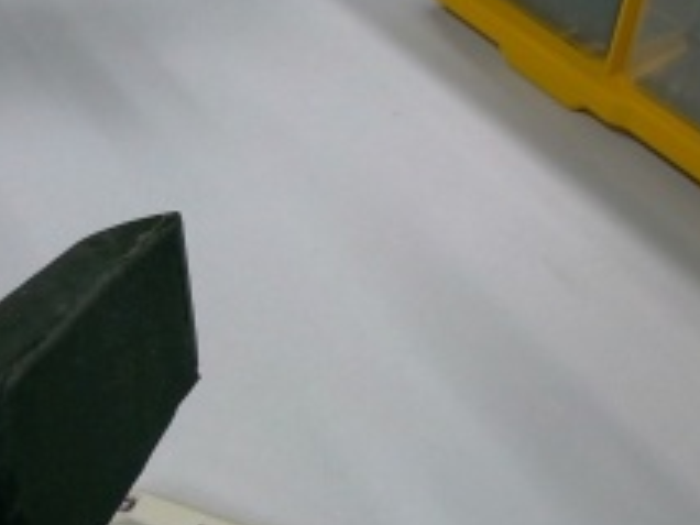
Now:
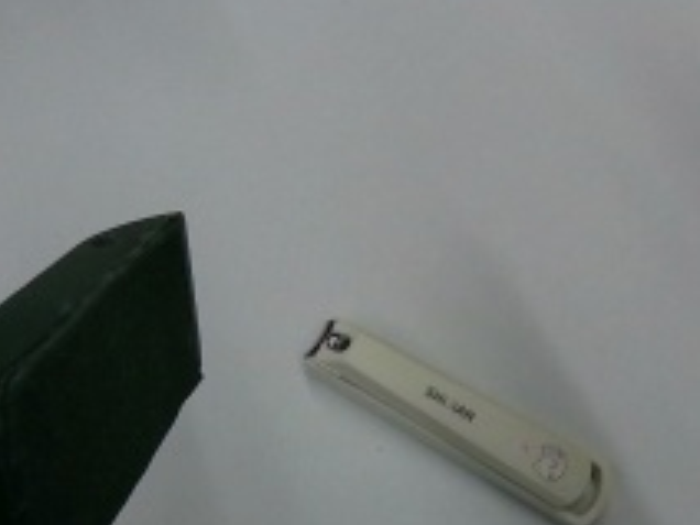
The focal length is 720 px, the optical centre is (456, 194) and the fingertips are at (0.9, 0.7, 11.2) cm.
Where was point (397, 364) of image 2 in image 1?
[174, 512]
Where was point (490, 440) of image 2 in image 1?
out of view
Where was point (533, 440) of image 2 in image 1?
out of view
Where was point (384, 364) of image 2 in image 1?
[163, 514]
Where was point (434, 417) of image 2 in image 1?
out of view
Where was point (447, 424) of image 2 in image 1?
out of view
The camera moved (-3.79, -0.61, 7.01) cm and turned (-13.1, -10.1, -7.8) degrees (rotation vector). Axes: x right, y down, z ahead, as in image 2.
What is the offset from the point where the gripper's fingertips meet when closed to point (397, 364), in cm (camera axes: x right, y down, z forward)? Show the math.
In image 1: (174, 512)
Lens distortion: small
With the camera's turn undone = (174, 512) rotated by (13.1, 10.1, 7.8) degrees = (300, 292)
Parallax in x = 300 - 397 = -97 px
Pixels from centre = 300 - 456 = -156 px
Depth = (focal length × move right - pixels from centre × move ahead) / parallax = (720 × (-3.79) - (-156) × 7.01) / (-97) = (-2728.8 - (-1093.56)) / (-97) = -1635.24 / (-97) = 16.9 cm
Right of the camera = (x - centre x) × depth / focal length = (397 - 456) × 16.9 / 720 = -1.4 cm
Down from the camera = (y - centre y) × depth / focal length = (364 - 194) × 16.9 / 720 = 4.0 cm
From the fingertips = (right, down, depth) - fingertips = (-1.4, 4.0, 16.9) - (0.9, 0.7, 11.2) = (-2.3, 3.3, 5.7) cm
Would the fingertips close on that exact spot? no
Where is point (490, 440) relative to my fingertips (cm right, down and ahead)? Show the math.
In image 1: out of view, so can't triangulate
Depth ≈ 15.2 cm
Right of the camera = (x - centre x) × depth / focal length = (490 - 456) × 15.2 / 720 = 0.7 cm
Down from the camera = (y - centre y) × depth / focal length = (440 - 194) × 15.2 / 720 = 5.2 cm
From the fingertips = (right, down, depth) - fingertips = (0.7, 5.2, 15.2) - (0.9, 0.7, 11.2) = (-0.2, 4.5, 4.0) cm
Would the fingertips close on that exact spot? no
